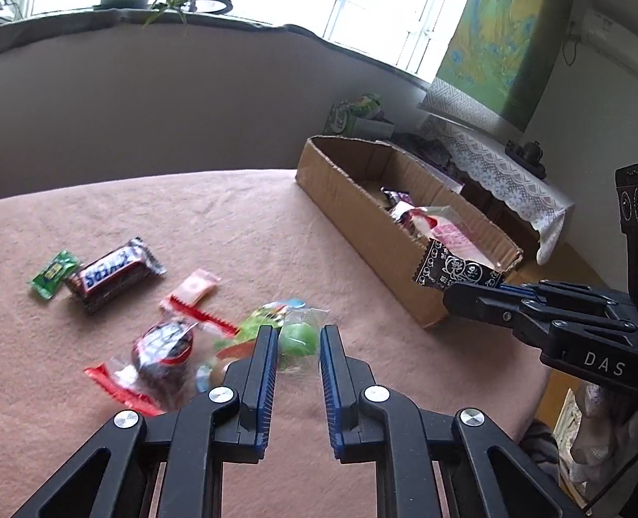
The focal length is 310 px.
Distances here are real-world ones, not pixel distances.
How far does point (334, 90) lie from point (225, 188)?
70.9cm

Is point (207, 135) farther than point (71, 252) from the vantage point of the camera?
Yes

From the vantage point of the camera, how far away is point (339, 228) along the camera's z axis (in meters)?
0.339

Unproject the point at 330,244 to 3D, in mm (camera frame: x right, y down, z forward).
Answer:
(12, -14, 319)

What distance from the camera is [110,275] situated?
0.586 feet

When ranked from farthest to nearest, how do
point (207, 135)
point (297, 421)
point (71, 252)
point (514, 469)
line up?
point (207, 135), point (71, 252), point (297, 421), point (514, 469)

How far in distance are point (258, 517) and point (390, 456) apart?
0.117m

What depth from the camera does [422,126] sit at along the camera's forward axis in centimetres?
121.3

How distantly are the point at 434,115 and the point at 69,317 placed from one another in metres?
1.368

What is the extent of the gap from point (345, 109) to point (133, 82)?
1.986 feet

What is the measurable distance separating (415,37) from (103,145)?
6.908 feet

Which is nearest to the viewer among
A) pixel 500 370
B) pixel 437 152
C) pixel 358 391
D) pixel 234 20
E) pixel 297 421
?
pixel 358 391

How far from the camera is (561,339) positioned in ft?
0.334

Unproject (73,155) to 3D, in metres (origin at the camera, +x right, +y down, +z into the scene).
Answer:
(-0.567, -0.241, 0.531)

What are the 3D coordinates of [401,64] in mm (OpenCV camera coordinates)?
(615, -1381, 1876)

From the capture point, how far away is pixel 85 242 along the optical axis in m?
0.209

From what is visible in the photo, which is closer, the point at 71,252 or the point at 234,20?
the point at 71,252

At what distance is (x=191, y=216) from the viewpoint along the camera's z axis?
279 mm

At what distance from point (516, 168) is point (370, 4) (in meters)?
1.303

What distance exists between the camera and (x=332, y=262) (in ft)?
0.983

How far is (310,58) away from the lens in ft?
2.434

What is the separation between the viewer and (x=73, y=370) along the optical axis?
0.450 ft

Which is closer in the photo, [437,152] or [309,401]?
[309,401]
